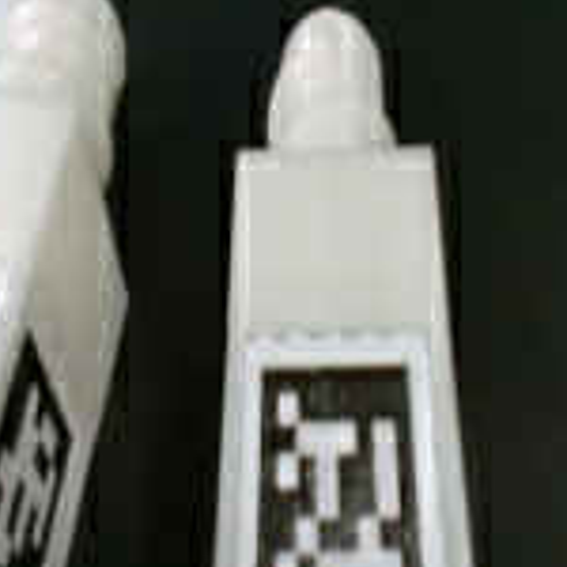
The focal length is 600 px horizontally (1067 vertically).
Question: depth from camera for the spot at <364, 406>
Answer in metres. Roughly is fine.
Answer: about 0.07 m

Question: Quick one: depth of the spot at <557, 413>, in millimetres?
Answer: about 108 mm

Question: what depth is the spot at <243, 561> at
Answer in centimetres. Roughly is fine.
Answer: about 7 cm

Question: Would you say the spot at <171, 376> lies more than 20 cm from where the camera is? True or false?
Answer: false

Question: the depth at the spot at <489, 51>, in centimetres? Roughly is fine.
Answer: about 14 cm

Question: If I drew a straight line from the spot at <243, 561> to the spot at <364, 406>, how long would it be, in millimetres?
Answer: about 19 mm

